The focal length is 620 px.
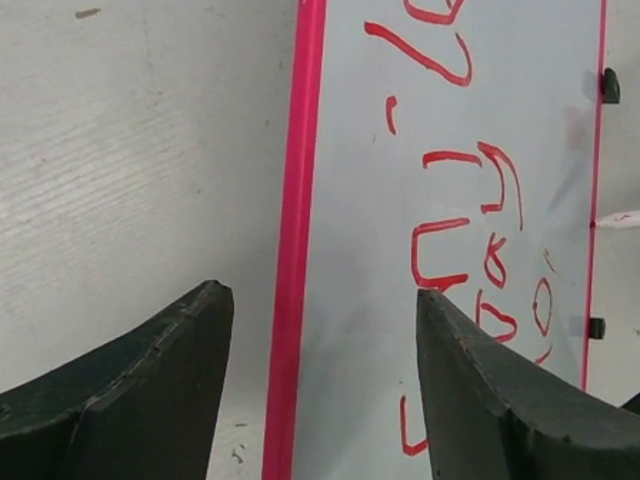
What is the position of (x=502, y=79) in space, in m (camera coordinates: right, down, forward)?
(0.076, -0.067, 0.254)

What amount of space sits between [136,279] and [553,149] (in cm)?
22.0

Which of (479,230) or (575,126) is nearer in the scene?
(479,230)

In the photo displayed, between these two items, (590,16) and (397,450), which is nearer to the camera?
(397,450)

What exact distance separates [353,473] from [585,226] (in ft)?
0.839

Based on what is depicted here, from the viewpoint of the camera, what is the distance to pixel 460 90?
0.734 feet

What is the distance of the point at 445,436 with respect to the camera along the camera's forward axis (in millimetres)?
110

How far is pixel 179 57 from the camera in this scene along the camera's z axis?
323 mm

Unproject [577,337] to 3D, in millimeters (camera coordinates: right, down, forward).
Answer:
(155, 59, 366)

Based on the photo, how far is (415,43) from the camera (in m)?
0.197

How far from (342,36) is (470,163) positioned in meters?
0.086

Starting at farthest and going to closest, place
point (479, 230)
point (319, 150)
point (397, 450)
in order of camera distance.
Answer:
point (479, 230) → point (397, 450) → point (319, 150)

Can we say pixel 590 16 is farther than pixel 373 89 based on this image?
Yes

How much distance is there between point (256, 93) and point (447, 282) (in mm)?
169

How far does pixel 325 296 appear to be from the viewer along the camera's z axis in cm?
16.7

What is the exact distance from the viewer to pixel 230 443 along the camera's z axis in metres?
0.327

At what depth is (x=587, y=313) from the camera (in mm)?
385

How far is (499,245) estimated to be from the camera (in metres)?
0.256

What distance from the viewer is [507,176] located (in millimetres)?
261

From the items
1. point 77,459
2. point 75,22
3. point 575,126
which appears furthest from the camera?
point 575,126

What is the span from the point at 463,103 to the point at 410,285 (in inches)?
2.90

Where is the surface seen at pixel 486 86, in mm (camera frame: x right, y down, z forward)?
(66, -61, 242)

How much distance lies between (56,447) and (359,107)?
0.133 metres
